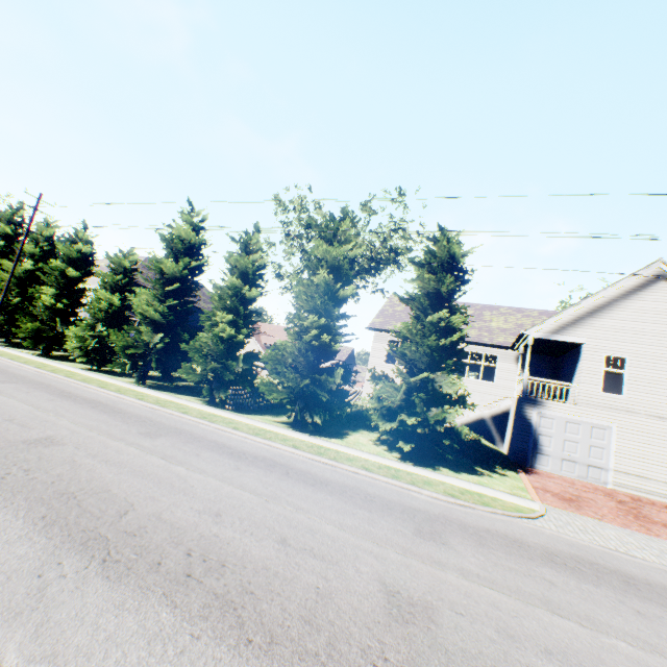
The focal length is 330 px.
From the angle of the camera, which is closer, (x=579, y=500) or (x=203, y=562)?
(x=203, y=562)

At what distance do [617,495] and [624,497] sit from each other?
24 cm

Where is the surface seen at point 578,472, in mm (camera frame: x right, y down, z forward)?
(11890, 6740, 16156)

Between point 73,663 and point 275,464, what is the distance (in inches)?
276

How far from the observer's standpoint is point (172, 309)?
848 inches

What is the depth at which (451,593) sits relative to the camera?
4809mm

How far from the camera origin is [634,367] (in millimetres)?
16219

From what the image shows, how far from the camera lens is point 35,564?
3.61 m

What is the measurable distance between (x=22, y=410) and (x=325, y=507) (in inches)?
359

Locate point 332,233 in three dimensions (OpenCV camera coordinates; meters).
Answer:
(-0.03, -5.25, 17.59)

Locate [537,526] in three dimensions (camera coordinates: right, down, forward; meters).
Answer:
(5.39, 5.12, 8.83)

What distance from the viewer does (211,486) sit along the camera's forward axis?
685 cm

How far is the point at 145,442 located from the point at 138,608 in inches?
253

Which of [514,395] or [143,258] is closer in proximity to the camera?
[514,395]

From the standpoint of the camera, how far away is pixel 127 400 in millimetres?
14531

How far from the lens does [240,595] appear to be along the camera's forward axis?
12.5ft

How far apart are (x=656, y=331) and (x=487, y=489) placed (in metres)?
12.5

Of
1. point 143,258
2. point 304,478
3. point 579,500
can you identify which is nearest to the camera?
point 304,478

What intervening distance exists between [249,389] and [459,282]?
39.0ft

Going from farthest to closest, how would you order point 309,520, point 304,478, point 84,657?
1. point 304,478
2. point 309,520
3. point 84,657

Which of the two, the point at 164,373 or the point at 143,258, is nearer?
the point at 164,373

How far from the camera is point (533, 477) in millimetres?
14953

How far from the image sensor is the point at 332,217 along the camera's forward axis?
18000mm
